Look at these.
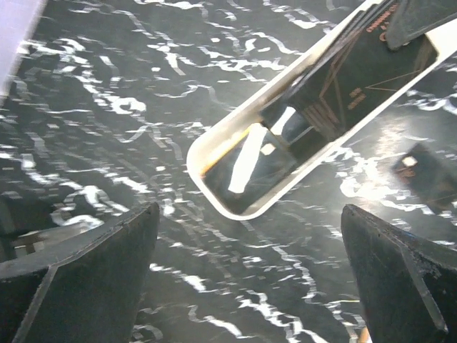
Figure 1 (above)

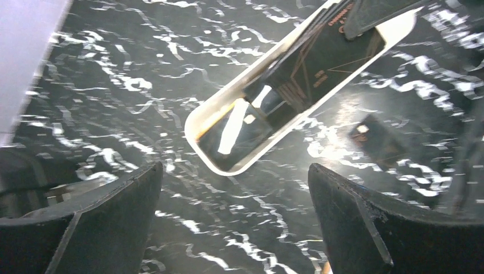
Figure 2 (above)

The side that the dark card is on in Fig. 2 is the right.
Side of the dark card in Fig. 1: right.
